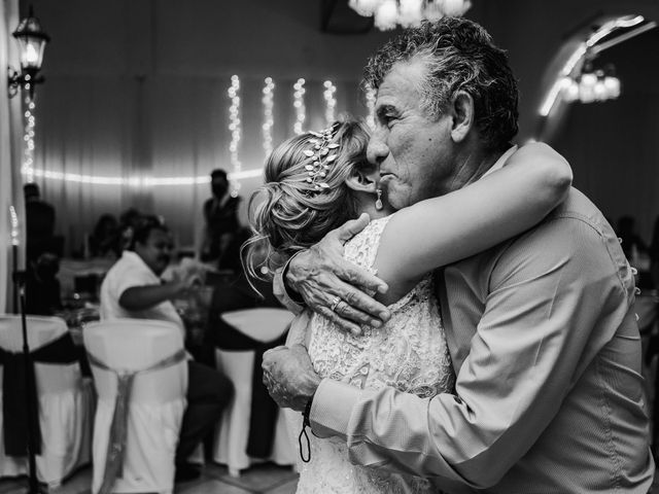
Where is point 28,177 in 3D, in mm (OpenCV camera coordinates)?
(-4448, -1026, 9953)

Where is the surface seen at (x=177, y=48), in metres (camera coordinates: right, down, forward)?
(-2.33, -3.04, 10.34)

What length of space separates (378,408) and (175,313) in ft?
9.87

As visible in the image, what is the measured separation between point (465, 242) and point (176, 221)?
10169 mm

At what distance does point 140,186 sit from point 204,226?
8.57 ft

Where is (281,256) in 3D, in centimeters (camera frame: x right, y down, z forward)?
(-11, 2, 151)

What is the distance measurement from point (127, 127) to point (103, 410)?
7800 millimetres

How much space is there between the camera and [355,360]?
118 centimetres

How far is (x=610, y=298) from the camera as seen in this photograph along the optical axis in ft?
3.55

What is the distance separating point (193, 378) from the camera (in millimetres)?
3645

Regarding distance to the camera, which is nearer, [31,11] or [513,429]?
[513,429]

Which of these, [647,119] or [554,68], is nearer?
[554,68]

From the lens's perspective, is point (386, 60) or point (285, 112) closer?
point (386, 60)

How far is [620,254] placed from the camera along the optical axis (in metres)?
1.12

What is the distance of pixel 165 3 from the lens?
10.3m

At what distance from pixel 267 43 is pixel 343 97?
146 cm

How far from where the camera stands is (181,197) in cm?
1084

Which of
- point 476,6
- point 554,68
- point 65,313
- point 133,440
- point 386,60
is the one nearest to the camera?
point 386,60

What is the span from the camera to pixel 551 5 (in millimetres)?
8406

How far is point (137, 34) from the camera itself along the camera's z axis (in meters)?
10.2

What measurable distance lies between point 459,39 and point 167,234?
3.04 meters

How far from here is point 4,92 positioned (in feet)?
12.2

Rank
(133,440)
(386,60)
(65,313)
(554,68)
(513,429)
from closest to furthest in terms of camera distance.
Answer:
(513,429) < (386,60) < (133,440) < (65,313) < (554,68)
